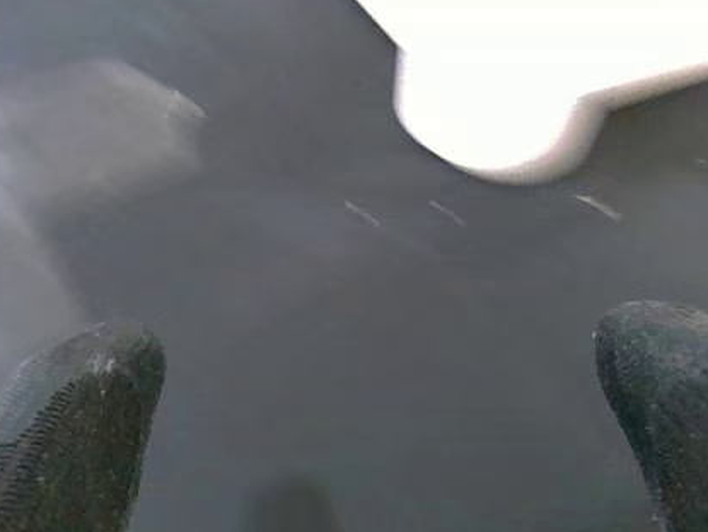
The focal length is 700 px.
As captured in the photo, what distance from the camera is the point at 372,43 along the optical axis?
0.841 feet

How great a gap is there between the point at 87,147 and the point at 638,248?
17.0cm

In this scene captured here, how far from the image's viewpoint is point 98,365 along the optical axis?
82 millimetres

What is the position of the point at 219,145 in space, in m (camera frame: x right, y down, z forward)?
(-0.043, -0.038, 0.219)

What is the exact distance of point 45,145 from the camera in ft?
0.707

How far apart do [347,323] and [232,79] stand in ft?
0.348

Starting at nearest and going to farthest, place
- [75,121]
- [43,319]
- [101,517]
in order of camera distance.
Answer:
[101,517] → [43,319] → [75,121]

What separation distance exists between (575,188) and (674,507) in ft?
0.487

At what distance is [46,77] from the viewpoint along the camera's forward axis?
0.775 feet

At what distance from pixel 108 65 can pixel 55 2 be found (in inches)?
1.88

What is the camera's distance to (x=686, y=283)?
0.648ft

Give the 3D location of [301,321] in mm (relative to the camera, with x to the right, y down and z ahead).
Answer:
(-14, 14, 180)

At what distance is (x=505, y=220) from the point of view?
0.209m

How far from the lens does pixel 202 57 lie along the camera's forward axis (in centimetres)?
24.7

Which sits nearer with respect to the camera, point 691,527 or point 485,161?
point 691,527

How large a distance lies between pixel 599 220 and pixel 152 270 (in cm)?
13.1

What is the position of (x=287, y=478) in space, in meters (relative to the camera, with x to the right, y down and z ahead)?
(-0.015, 0.046, 0.150)

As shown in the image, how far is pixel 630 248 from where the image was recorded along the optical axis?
0.678ft

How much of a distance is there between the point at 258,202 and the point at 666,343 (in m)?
0.138

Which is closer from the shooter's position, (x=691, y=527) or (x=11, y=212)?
(x=691, y=527)

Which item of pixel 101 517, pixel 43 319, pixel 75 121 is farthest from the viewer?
pixel 75 121

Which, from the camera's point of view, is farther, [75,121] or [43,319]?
[75,121]

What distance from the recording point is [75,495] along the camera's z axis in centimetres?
7.2
